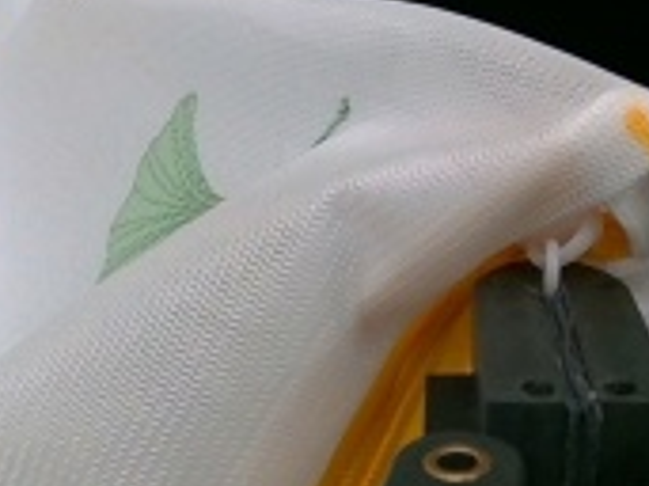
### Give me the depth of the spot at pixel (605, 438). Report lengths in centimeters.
approx. 7.3 cm

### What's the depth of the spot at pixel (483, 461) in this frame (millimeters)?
approx. 67 mm

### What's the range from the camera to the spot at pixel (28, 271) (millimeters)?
approx. 199 mm

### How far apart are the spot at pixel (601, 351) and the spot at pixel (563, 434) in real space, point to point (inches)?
approx. 0.5 in

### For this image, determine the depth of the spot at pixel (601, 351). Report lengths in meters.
approx. 0.081 m

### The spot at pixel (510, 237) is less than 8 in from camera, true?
yes

